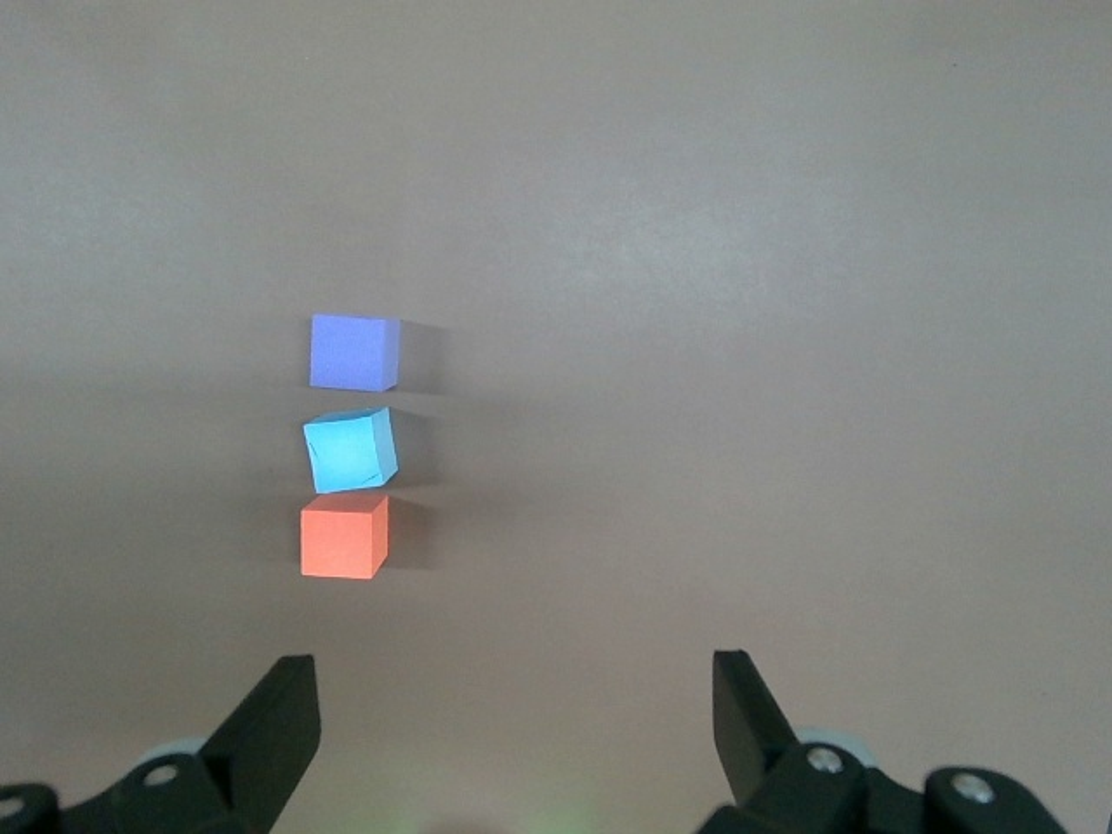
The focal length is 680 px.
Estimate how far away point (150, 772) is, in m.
0.10
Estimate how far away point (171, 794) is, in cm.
9.8
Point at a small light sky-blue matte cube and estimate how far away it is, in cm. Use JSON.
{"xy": [353, 456], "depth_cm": 57.3}
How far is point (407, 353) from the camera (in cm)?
61.2
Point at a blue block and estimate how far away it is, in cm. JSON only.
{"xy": [353, 351], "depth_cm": 55.1}
